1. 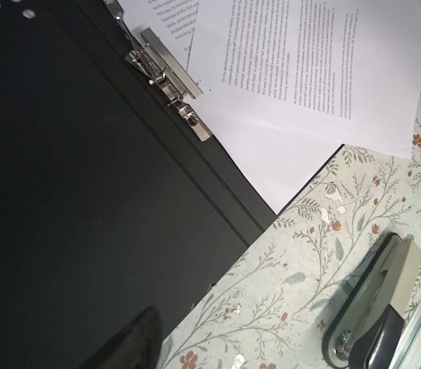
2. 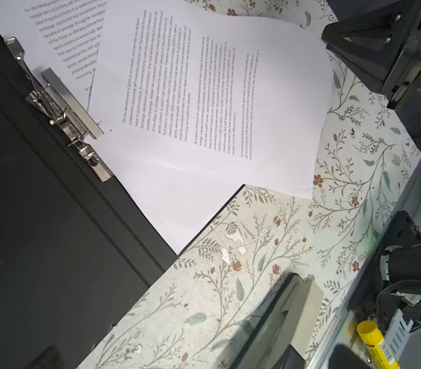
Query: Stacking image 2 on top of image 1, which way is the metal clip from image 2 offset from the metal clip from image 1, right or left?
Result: Left
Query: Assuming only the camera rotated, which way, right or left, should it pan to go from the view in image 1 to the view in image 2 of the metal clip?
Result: Right
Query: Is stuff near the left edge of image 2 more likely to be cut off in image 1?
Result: No
